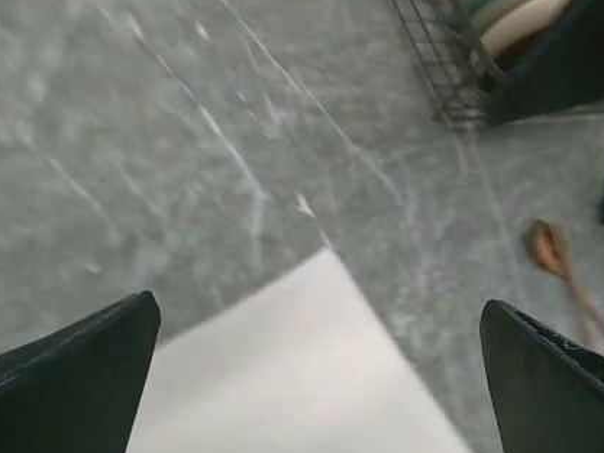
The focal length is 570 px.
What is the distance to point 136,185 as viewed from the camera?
446mm

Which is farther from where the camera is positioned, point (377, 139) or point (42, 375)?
point (377, 139)

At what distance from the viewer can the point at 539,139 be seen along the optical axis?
644mm

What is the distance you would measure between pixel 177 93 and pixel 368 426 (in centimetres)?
31.8

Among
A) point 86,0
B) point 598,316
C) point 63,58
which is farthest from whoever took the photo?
point 598,316

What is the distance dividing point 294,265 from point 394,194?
13.1cm

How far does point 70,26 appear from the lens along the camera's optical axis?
0.490 m

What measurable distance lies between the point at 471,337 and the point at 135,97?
0.353 metres

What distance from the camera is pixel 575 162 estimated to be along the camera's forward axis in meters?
0.648

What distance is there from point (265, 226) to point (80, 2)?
0.255 meters

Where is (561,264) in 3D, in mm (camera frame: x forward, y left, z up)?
(558, -263, -38)

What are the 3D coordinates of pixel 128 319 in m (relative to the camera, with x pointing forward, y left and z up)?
(0.133, 0.040, -0.021)

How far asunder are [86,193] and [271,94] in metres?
0.193

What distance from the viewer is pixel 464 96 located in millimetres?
630

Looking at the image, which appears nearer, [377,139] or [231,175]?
[231,175]

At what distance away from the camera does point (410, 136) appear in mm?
571

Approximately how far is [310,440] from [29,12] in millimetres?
410

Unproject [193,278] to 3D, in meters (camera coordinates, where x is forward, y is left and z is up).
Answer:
(0.429, 0.081, -0.039)

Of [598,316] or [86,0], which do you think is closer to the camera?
[86,0]

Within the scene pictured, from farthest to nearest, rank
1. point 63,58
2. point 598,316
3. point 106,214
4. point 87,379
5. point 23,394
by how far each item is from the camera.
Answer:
point 598,316 > point 63,58 > point 106,214 > point 87,379 > point 23,394

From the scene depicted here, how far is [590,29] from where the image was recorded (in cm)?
26.4

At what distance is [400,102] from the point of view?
0.589 meters

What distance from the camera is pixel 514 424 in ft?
0.383
